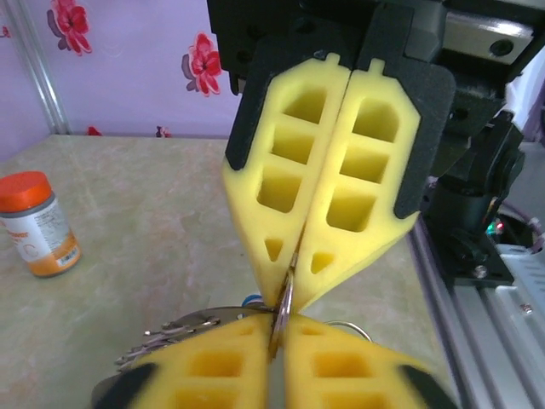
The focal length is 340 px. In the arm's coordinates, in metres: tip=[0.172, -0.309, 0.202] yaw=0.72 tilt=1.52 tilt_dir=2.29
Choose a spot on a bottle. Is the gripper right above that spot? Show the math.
Bottle: pixel (32, 219)
Going straight down, the gripper lands at: (276, 308)
Gap right in the picture ≈ -0.249 m
Gap up in the picture ≈ 0.203 m
Picture right, in the arm's axes = (cos(yaw), sin(yaw)) = (cos(0.72), sin(0.72)) = (0.752, 0.659)
Picture up, in the arm's axes = (-sin(yaw), cos(yaw)) = (-0.659, 0.752)
Move = gap right * picture right + gap up * picture up = -0.249 * (0.752, 0.659) + 0.203 * (-0.659, 0.752) = (-0.321, -0.011) m
New position = tip + move = (0.172, -0.309) + (-0.321, -0.011) = (-0.149, -0.320) m
Distance to move = sqrt((-0.321)^2 + (-0.011)^2) = 0.321 m
Lined up (within 0.02 m)? 0.321 >= 0.02, so no
